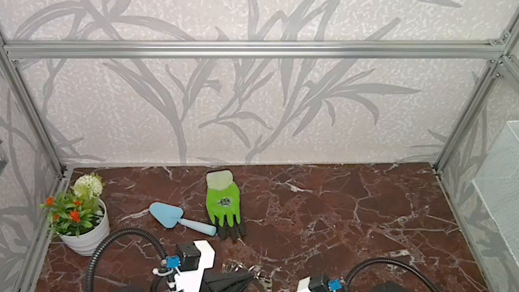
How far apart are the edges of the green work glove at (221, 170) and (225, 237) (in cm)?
22.6
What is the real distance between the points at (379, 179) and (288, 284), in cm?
45.7
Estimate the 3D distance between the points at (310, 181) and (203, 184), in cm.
32.1
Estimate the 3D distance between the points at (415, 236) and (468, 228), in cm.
19.3
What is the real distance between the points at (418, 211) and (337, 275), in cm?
32.6
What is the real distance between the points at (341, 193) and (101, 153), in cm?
73.6
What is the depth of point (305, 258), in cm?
102.8
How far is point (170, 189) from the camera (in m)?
1.18
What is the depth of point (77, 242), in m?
0.96
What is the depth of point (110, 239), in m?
0.48
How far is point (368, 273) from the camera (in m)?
1.00
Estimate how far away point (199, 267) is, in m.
0.54
